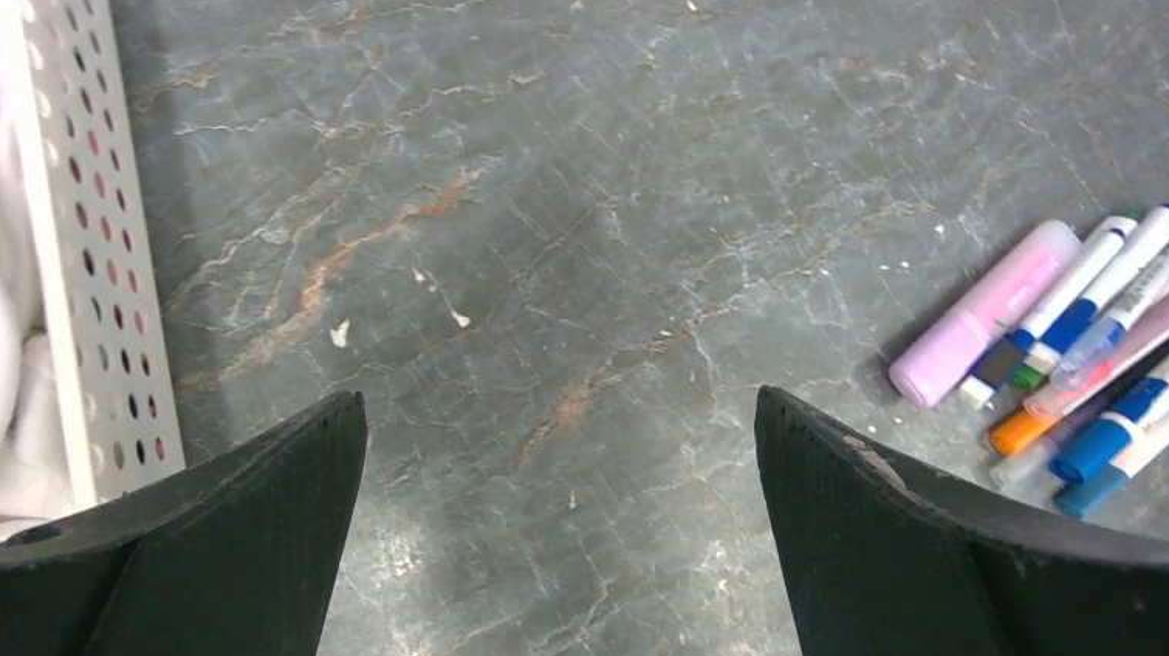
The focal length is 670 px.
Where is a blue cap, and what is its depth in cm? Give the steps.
Pixel: (1100, 441)
Endpoints: (1062, 479), (1117, 424)
Size in pixels = sqrt((1117 - 1062)^2 + (479 - 424)^2) = 78 px
Physical size ≈ 3.3 cm
Distance from the camera = focal length * physical size / size in pixels = 670 * 3.3 / 78 = 28.3 cm
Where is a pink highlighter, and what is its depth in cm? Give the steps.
Pixel: (940, 356)
Endpoints: (968, 293), (1004, 329)
Size in pixels = sqrt((1004 - 968)^2 + (329 - 293)^2) = 51 px
Physical size ≈ 2.2 cm
Distance from the camera = focal length * physical size / size in pixels = 670 * 2.2 / 51 = 28.9 cm
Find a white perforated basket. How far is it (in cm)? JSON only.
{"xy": [65, 99], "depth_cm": 20.6}
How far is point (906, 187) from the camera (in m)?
0.31
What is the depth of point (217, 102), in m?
0.27
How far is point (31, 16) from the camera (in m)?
0.20
